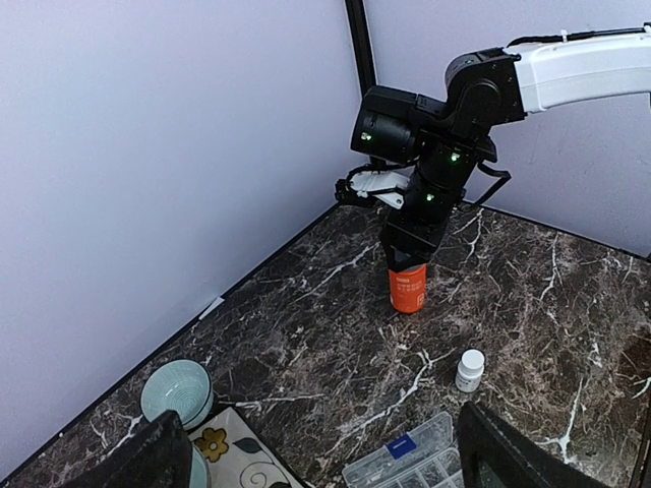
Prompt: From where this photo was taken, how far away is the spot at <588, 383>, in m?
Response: Close to 0.35 meters.

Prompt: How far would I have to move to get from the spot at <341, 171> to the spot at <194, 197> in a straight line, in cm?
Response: 39 centimeters or so.

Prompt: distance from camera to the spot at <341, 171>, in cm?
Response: It's about 83 centimeters away.

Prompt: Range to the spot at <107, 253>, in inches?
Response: It's 19 inches away.

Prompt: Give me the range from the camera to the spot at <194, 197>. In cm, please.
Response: The spot at <194, 197> sits about 57 centimeters away.

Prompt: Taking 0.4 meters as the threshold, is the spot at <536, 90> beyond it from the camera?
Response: Nope

